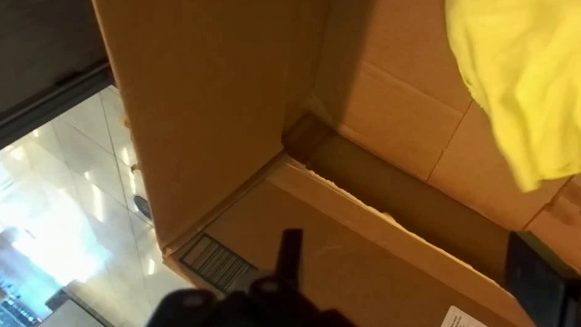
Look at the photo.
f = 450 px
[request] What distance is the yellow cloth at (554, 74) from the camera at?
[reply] 34 centimeters.
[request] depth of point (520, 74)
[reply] 35 centimeters.
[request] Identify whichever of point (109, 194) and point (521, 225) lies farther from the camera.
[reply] Point (109, 194).
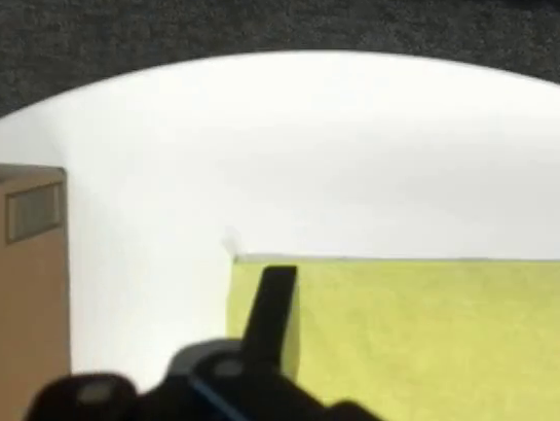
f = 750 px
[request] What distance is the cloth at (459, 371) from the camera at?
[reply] 60 centimeters.
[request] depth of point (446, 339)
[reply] 60 centimeters.
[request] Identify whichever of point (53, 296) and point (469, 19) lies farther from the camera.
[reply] Point (469, 19).
